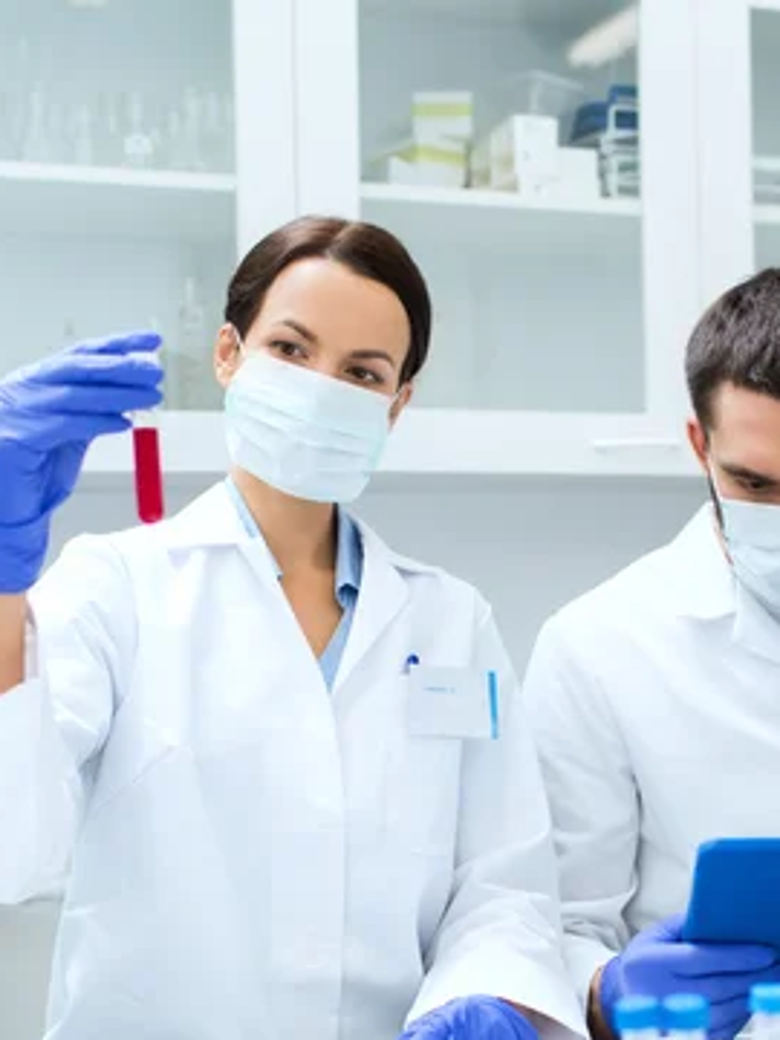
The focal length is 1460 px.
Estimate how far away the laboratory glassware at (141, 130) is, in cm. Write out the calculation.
Opposite edges: (139, 93), (139, 168)
Physical size ≈ 10.8 cm
Apparent size = 168 − 93 = 75 px
Distance = focal length × physical size ÷ apparent size = 1460 × 10.8 ÷ 75 = 210.2 cm
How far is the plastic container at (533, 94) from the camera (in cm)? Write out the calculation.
Opposite edges: (494, 94), (583, 94)
Physical size ≈ 13.9 cm
Apparent size = 583 − 494 = 89 px
Distance = focal length × physical size ÷ apparent size = 1460 × 13.9 ÷ 89 = 228.0 cm
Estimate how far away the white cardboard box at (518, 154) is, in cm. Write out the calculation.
Opposite edges: (522, 114), (522, 193)
Physical size ≈ 12.2 cm
Apparent size = 193 − 114 = 79 px
Distance = focal length × physical size ÷ apparent size = 1460 × 12.2 ÷ 79 = 225.5 cm
